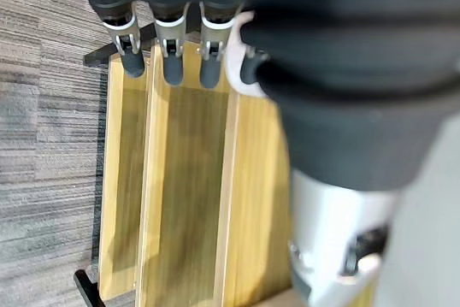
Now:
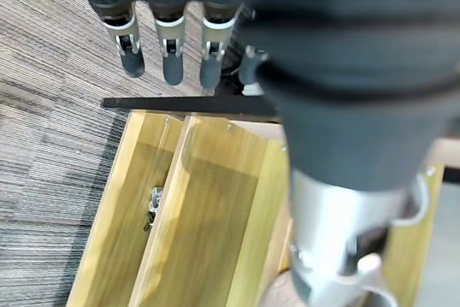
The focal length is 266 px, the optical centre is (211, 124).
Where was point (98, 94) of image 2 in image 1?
[78, 53]
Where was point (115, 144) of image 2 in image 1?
[109, 100]
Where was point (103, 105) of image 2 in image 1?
[85, 63]
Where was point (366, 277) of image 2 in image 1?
on the gripper
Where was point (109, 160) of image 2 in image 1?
[106, 115]
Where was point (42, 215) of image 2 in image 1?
[60, 171]
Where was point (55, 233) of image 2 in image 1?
[76, 185]
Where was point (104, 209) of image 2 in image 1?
[109, 157]
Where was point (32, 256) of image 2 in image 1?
[63, 206]
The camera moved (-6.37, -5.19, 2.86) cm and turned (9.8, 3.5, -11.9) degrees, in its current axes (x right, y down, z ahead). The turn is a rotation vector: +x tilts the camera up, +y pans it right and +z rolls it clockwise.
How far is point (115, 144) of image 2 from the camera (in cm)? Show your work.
Match in image 1: (109, 100)
Lens distortion: small
Without the rotation = (109, 100) rotated by (-9.8, -3.5, 11.9) degrees = (93, 123)
Disparity in x = 93 - 115 = -22 px
Pixels from centre = 93 - 211 = -118 px
Depth = (focal length × move right - pixels from centre × move ahead) / disparity = (266 × (-6.37) - (-118) × 2.86) / (-22) = (-1694.42 - (-337.48)) / (-22) = -1356.94 / (-22) = 61.7 cm
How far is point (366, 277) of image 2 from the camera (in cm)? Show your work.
Match in image 1: it moves with the camera, so can't triangulate
Estimated depth ≈ 11.0 cm
